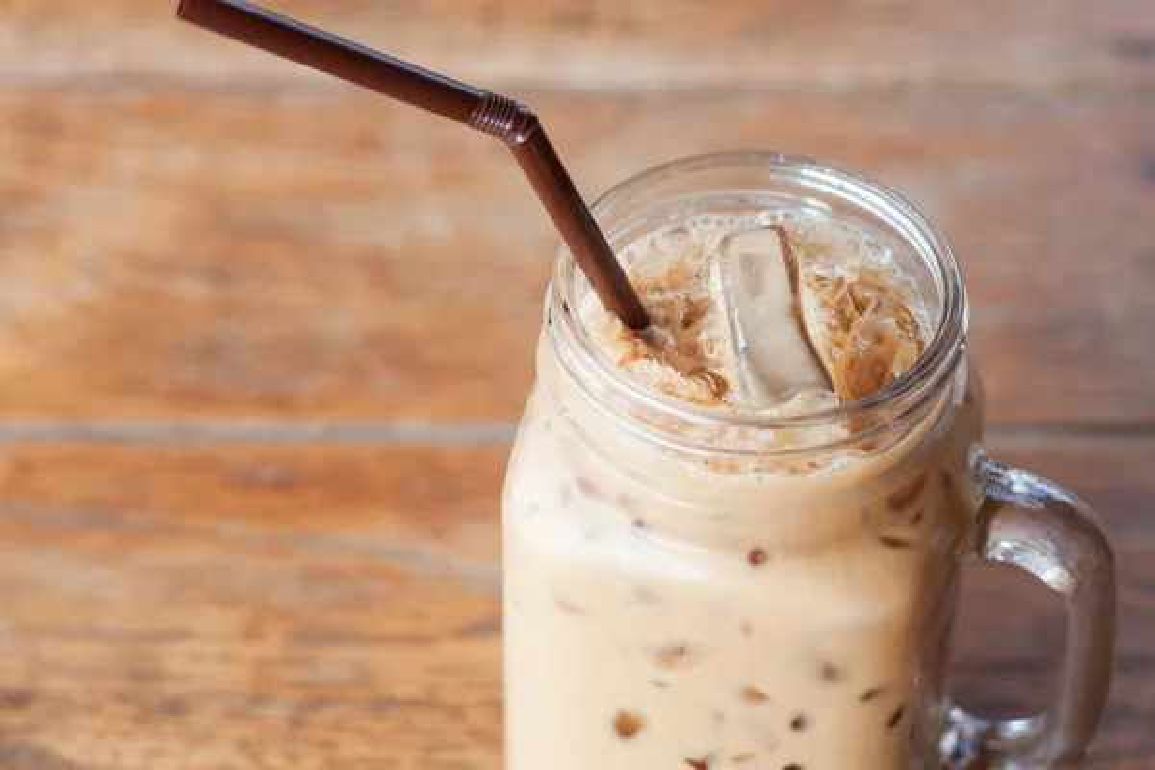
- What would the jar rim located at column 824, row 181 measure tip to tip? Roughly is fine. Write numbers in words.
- seventy millimetres
